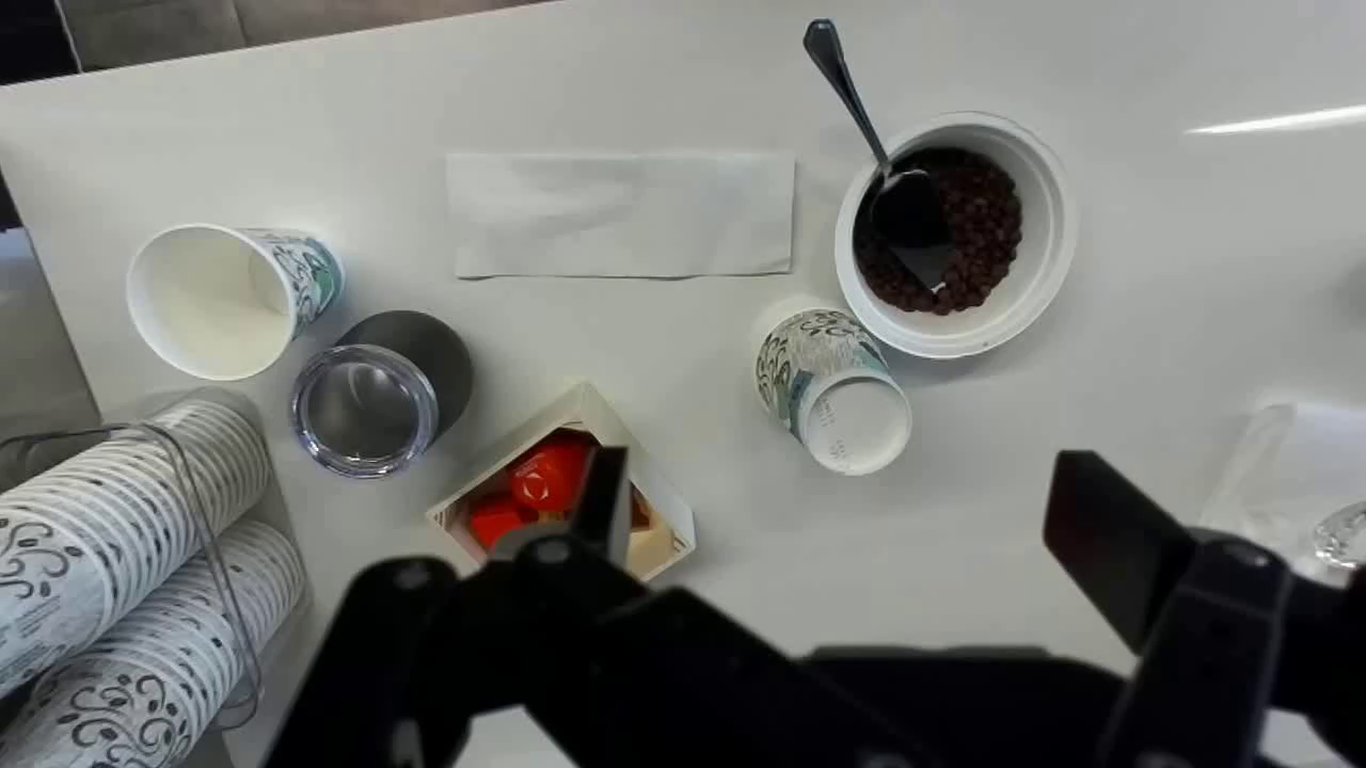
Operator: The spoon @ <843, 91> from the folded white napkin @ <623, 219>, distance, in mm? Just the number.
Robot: 165
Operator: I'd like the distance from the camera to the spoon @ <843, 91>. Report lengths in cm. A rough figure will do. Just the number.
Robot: 50
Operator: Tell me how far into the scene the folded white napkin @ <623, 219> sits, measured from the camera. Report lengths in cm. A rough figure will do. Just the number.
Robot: 54
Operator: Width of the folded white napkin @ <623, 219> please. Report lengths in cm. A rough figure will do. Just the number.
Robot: 8
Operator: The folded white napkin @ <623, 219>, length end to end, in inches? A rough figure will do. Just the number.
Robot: 9
